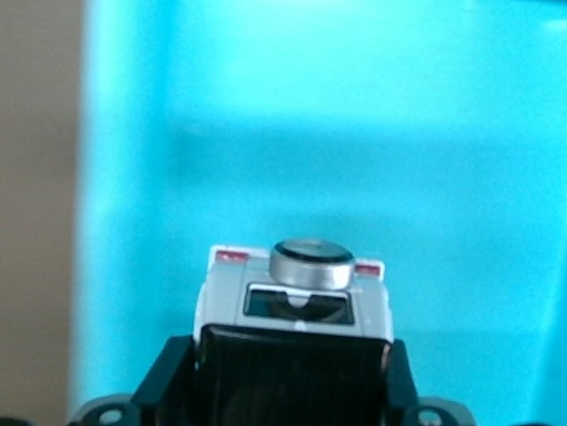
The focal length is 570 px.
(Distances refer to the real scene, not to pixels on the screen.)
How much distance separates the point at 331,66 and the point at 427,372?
0.18m

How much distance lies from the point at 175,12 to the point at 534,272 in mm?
230

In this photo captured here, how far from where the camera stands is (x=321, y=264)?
0.479ft

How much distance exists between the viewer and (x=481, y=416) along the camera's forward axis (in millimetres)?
325

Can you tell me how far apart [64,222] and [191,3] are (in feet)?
0.40

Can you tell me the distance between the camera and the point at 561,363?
0.30 meters

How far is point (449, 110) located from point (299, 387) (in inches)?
7.43

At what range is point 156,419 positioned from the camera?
128 millimetres

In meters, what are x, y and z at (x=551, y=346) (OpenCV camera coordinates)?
(0.149, 0.074, 0.309)

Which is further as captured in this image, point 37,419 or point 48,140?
point 37,419

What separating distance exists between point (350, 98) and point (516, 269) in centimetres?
13.2

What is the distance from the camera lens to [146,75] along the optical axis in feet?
0.76

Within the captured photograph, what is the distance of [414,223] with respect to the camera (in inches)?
11.58

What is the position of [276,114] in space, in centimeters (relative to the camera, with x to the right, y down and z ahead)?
(-0.3, -4.9, 27.6)

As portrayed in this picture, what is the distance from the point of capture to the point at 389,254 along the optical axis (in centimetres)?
29.8

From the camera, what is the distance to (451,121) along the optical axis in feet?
0.92

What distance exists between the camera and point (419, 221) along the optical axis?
29.4cm

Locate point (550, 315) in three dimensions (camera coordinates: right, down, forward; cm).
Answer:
(14.9, 5.8, 31.0)

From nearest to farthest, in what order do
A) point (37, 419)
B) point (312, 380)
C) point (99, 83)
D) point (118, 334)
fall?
1. point (312, 380)
2. point (99, 83)
3. point (118, 334)
4. point (37, 419)

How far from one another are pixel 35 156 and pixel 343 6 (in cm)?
16.4

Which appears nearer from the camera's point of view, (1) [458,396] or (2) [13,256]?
(2) [13,256]

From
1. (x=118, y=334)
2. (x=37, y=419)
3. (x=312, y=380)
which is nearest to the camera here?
(x=312, y=380)

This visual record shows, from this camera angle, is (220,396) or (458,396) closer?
(220,396)
